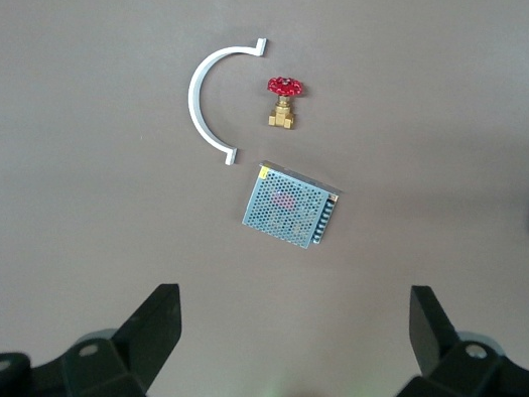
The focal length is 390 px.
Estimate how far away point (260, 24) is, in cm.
58.8
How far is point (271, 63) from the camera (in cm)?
59.7
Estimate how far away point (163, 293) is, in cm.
13.9
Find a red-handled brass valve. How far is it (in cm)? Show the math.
Position in the image: (286, 87)
Endpoints: (285, 78), (285, 127)
Apparent size = 127 - 78 = 49 px
True size: about 7.3 cm
Depth = focal length * true size / apparent size = 390 * 7.3 / 49 = 58.1 cm
